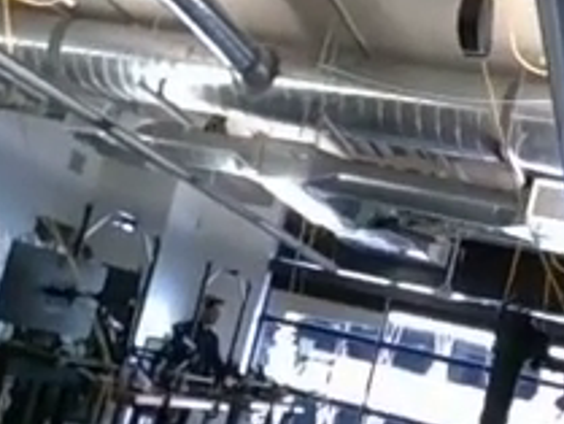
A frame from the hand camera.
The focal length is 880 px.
What's the range from the camera to the spot at (400, 295), in feet?
Approximately 16.6 ft.
Camera distance of the spot at (414, 266), in feet?
Around 16.9 ft.
How far is the spot at (308, 403) from me, looking through this camera, in feet?
I'd estimate 16.4 ft.
How long would a straight line from the spot at (414, 266) to the spot at (354, 230) be, in feet?
It comes to 1.4 ft.
